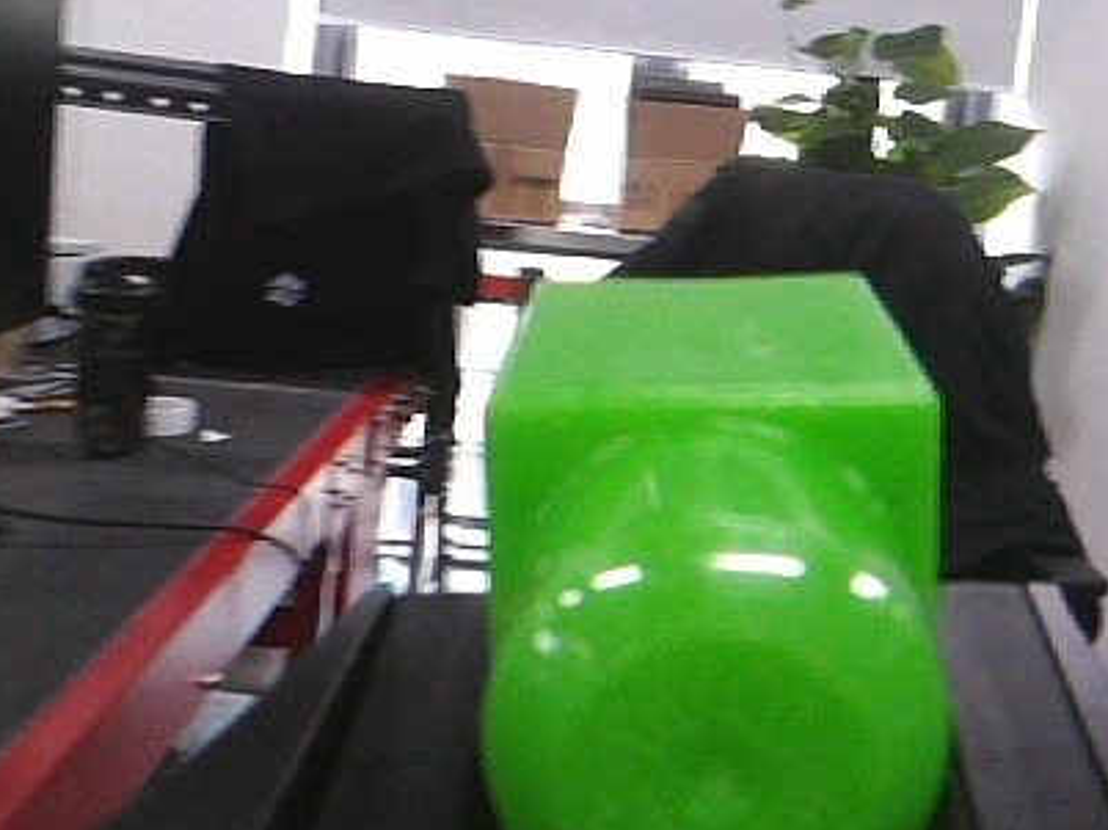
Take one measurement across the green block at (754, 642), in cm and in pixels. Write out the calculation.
Real size: about 2.9 cm
Opposite edges: (489, 642), (938, 642)
Apparent size = 938 - 489 = 449 px
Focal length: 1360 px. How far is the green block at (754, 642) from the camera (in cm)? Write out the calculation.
Distance = focal length * real size / apparent size = 1360 * 2.9 / 449 = 8.8 cm
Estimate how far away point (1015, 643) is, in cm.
10.4
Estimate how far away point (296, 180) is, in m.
1.75
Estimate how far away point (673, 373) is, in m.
0.10
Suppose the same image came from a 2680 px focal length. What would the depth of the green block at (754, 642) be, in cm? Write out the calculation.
Distance = focal length * real size / apparent size = 2680 * 2.9 / 449 = 17.3 cm
